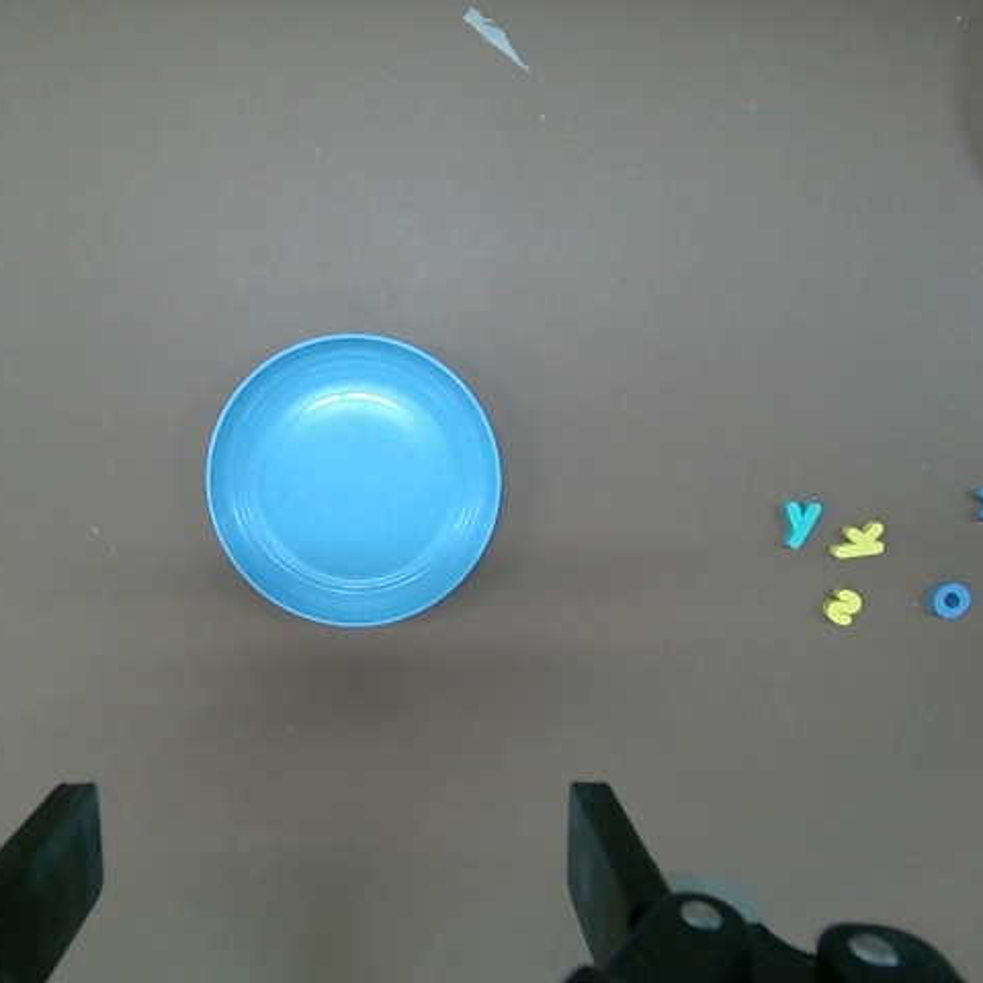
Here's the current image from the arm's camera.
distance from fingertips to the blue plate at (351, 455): 0.394 m
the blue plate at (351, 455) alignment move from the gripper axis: 0.015 m to the left; 0.059 m up
